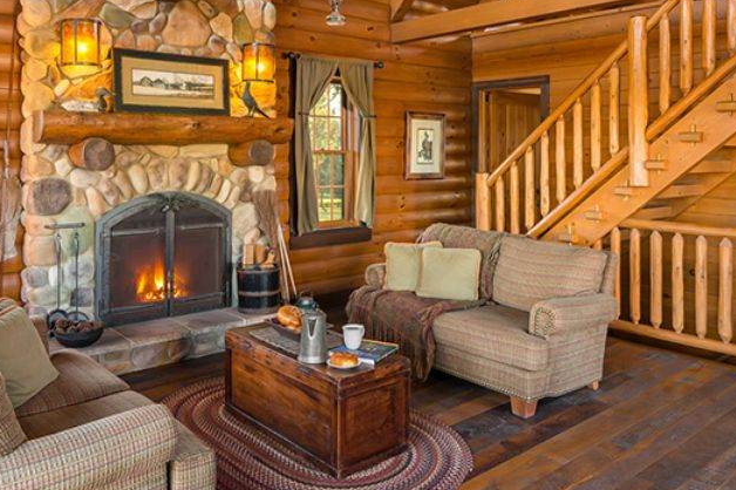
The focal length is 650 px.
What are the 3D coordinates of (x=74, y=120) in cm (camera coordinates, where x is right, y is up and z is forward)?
(-202, 87, 440)

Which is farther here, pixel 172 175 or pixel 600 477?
pixel 172 175

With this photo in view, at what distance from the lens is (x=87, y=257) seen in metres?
4.83

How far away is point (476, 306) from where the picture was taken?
15.2 feet

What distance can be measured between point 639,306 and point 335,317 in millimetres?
2582

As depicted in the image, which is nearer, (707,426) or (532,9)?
(707,426)

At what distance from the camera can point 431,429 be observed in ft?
12.3

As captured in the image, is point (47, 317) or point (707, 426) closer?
point (707, 426)

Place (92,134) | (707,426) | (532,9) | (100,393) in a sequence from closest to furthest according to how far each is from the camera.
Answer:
1. (100,393)
2. (707,426)
3. (92,134)
4. (532,9)

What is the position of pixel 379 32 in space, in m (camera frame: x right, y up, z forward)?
(0.12, 2.31, 6.84)

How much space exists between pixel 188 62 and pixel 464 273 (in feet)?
9.00

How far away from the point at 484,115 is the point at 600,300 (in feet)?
13.8

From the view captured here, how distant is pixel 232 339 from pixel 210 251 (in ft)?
6.06

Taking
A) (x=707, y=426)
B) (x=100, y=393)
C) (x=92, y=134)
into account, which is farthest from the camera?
(x=92, y=134)

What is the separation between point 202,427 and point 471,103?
5442 millimetres

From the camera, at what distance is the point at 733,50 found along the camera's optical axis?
451 centimetres

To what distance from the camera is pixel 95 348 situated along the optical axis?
4534 millimetres

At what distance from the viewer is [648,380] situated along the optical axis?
4.51m

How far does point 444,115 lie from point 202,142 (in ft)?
11.2

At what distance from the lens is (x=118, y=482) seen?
90.9 inches

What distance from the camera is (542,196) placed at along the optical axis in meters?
5.83

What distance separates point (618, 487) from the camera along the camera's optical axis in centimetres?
316

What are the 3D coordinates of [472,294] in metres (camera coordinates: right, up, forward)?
(0.73, -0.33, 4.69)
